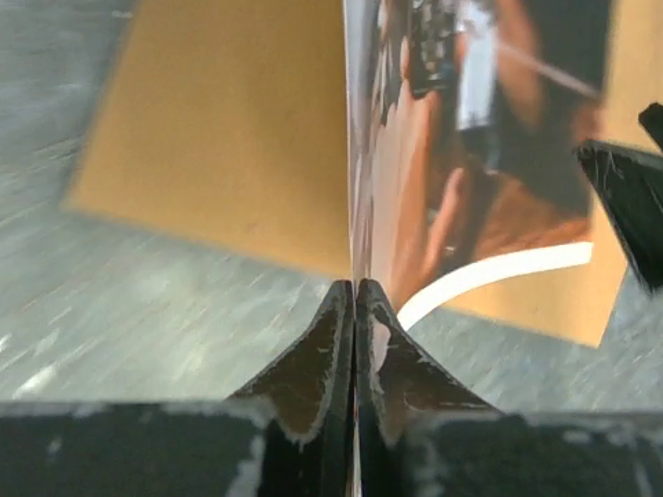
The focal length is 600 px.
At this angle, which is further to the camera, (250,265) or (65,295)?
(250,265)

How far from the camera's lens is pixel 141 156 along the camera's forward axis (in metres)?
0.268

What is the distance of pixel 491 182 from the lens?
14.80 inches

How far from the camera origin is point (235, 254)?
30.3 centimetres

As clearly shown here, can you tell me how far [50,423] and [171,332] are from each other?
27.1 cm

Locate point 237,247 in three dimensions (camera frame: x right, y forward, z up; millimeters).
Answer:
(-47, 302, 1)

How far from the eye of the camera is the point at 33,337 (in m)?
0.266

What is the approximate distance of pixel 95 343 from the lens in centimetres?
28.0

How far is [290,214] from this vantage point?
312mm

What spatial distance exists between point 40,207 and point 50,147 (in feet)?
0.083

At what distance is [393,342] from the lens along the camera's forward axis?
10.2 centimetres

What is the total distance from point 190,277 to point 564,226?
0.880ft

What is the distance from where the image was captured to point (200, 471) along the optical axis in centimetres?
3.3

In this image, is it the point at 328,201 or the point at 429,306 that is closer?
the point at 328,201

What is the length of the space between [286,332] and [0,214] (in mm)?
149

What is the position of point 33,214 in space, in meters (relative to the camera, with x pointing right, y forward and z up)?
(-0.124, 0.254, 0.015)

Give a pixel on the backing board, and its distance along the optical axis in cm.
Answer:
(226, 94), 28.0 cm

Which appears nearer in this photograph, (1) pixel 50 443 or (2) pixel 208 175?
(1) pixel 50 443
